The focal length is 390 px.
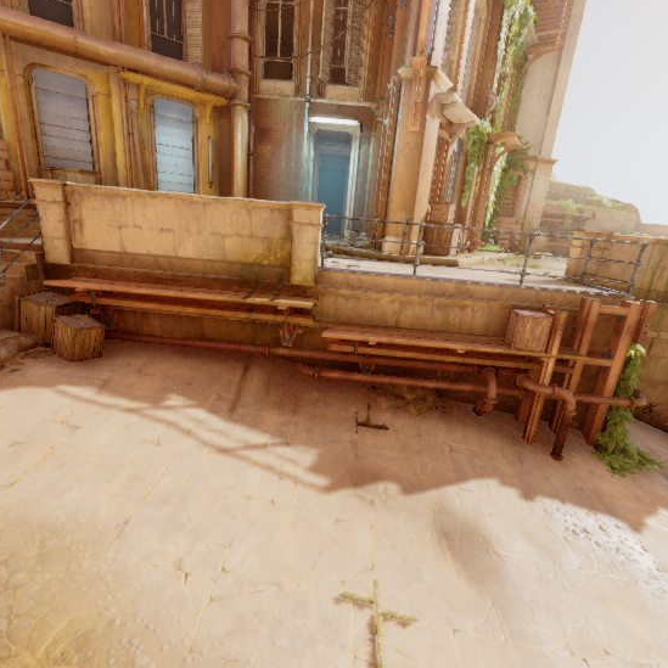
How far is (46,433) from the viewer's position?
5.18 m

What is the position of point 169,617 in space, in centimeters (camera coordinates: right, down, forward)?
(-149, 257, 345)

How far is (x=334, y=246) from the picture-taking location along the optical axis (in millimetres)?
11809

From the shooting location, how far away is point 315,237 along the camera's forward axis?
7.25 m

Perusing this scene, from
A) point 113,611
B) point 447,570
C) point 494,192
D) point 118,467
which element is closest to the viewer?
point 113,611

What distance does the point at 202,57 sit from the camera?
12717mm

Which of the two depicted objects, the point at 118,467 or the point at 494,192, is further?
the point at 494,192

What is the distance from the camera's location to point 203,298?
6.93m

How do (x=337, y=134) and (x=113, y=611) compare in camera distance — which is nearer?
(x=113, y=611)

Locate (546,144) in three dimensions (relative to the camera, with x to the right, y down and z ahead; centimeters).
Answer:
(1049, -931, 1939)

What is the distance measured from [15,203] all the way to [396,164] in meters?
9.48

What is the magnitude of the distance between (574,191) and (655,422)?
976 inches

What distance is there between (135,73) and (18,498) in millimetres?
11779

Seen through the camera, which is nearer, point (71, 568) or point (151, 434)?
point (71, 568)

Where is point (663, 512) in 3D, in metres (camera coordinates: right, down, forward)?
(5.64, 3.06, 6.49)

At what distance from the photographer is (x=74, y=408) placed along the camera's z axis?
5743 millimetres

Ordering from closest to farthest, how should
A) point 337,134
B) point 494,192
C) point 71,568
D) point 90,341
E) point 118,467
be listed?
point 71,568, point 118,467, point 90,341, point 337,134, point 494,192

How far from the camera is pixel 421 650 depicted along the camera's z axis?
365cm

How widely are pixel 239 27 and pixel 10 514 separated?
13899 millimetres

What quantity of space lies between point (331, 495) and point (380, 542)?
3.01 feet

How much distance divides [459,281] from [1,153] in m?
12.2

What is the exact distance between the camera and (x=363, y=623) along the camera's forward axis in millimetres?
3792

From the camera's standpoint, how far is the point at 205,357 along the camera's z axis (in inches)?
299
